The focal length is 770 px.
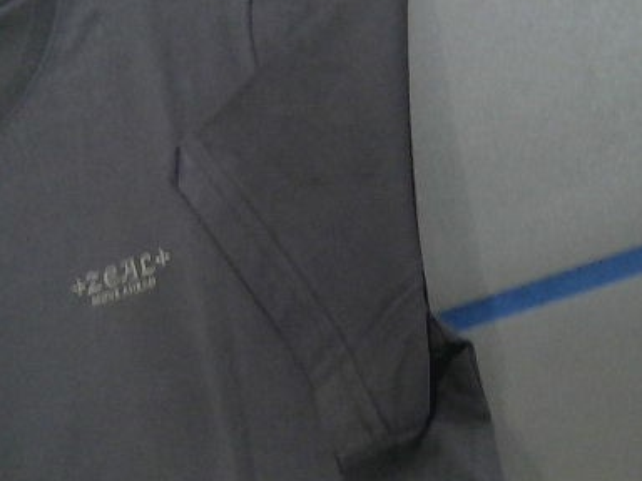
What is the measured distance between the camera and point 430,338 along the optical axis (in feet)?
0.967

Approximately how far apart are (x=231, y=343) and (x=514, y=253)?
4.87 inches

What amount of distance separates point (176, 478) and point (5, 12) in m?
0.274

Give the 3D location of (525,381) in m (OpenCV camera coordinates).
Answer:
(0.076, 0.052, 0.284)

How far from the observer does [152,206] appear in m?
0.364

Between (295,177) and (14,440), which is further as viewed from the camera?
(14,440)

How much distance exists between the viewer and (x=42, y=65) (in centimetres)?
41.2

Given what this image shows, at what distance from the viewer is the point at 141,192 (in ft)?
1.208

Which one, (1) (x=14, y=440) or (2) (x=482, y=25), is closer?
(2) (x=482, y=25)

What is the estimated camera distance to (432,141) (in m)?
0.322

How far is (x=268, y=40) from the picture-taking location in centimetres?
36.0

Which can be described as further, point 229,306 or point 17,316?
point 17,316

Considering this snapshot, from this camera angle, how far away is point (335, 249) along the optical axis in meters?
0.320

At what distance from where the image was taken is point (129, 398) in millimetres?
343

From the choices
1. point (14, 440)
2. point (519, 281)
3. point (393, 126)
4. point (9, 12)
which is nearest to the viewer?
point (519, 281)

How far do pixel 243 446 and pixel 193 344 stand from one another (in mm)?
51

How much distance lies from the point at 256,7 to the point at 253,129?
61mm

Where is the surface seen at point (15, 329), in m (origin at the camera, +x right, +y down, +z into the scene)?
(-0.150, 0.044, 0.376)

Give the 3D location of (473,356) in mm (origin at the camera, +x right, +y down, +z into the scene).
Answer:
(58, 44, 292)

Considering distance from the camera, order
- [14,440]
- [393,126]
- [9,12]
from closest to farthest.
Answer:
1. [393,126]
2. [14,440]
3. [9,12]

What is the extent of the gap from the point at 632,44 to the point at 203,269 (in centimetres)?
19.7

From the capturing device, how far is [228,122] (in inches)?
14.00

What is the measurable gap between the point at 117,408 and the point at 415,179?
0.547ft
